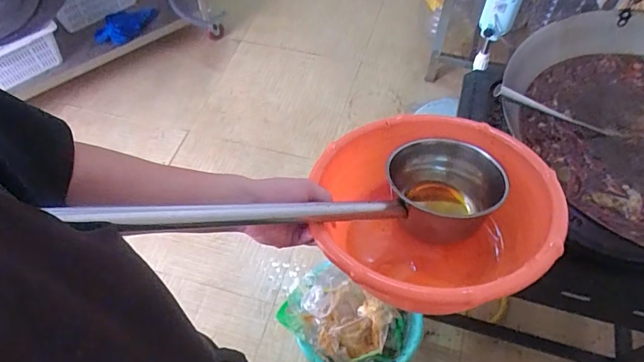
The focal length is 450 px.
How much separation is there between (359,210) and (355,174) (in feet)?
0.27

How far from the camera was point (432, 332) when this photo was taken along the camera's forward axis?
1274 mm

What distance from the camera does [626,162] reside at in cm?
74.1

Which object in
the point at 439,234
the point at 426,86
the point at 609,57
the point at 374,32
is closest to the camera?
the point at 439,234

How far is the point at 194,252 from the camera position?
4.910 feet

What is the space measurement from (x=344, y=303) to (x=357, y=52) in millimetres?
741

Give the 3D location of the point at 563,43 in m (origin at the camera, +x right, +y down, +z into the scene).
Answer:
(0.420, -0.239, 0.789)

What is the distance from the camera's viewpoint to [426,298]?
0.45m

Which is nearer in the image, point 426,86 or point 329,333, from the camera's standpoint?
point 329,333

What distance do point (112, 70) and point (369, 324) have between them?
1.28m

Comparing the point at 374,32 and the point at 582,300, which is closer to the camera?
the point at 582,300

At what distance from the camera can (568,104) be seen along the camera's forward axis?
788 millimetres

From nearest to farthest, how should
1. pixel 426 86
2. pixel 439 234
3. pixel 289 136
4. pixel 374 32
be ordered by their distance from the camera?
pixel 439 234 → pixel 374 32 → pixel 426 86 → pixel 289 136

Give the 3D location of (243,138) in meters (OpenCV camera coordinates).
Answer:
(-0.286, -0.154, 1.660)

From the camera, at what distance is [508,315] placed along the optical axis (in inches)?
47.11

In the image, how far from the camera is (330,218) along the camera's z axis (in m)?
0.52

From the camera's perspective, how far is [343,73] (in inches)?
56.41

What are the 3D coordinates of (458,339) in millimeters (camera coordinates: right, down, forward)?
(376, 436, 1252)

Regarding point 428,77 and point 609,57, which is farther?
point 428,77

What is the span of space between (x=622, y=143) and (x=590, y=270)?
0.23m

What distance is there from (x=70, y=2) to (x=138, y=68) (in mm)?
335

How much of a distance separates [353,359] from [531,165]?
27.28 inches

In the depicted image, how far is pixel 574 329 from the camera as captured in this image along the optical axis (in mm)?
1147
